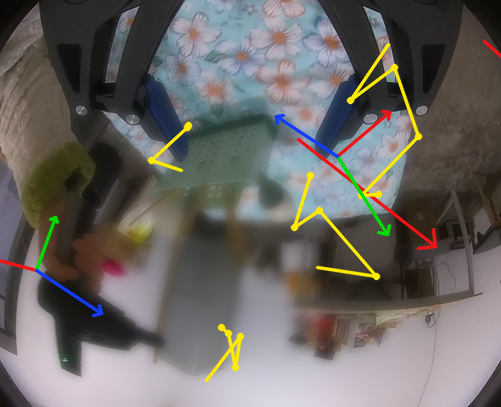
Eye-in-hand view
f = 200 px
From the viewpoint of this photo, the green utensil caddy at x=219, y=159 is 0.3 m away.
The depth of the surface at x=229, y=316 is 2.0 m.
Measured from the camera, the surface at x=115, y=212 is 1.5 m away.
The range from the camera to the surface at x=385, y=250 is 1.1 m.
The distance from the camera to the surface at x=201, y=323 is 1.7 m.
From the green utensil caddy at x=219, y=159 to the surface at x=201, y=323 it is 1.9 m.
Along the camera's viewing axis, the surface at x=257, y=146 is 0.3 m out.
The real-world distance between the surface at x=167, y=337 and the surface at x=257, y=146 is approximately 2.3 m.
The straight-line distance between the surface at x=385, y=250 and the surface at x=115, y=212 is 2.3 m.
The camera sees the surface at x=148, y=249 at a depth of 1.6 m.
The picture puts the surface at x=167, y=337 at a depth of 1.7 m.
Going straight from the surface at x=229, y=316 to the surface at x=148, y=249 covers 1.2 m.
